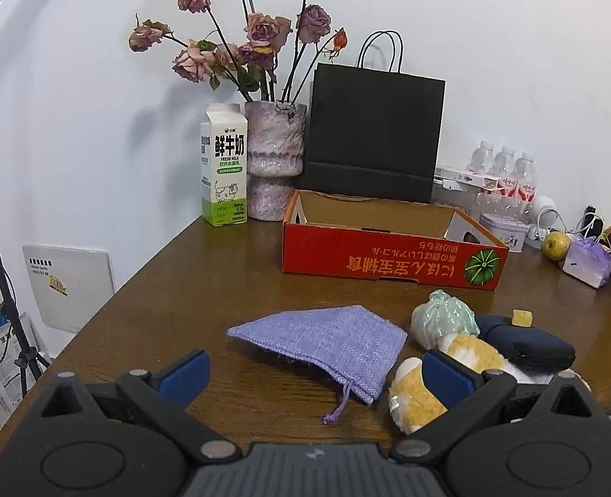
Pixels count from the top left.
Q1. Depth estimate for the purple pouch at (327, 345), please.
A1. It's about 257 millimetres away.

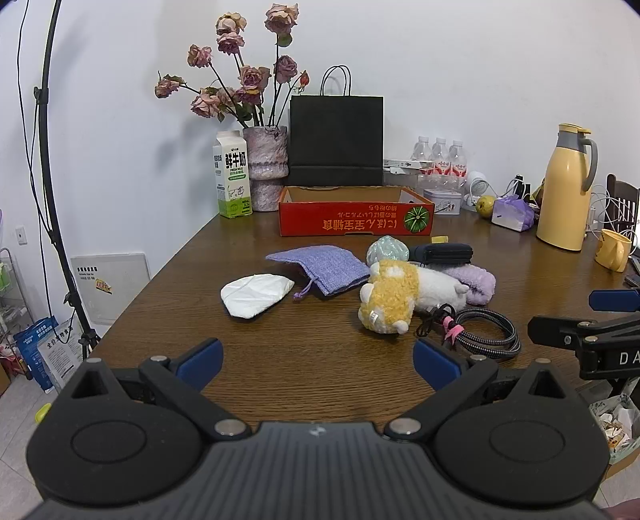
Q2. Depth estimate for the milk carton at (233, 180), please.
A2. It's about 744 millimetres away.

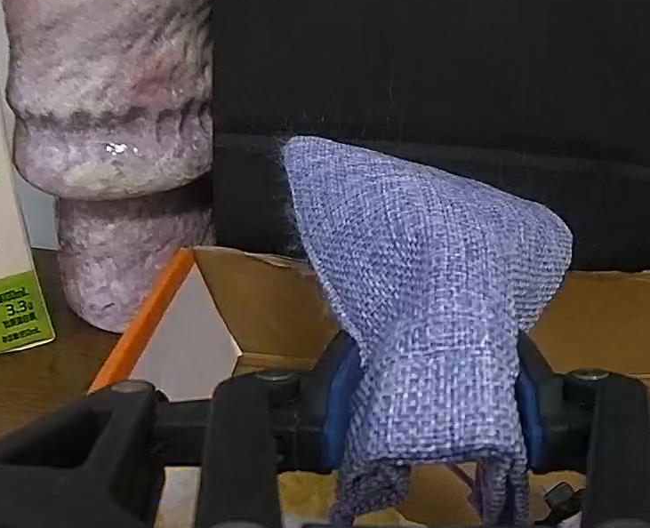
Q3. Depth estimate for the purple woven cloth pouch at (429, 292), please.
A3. It's about 133 millimetres away.

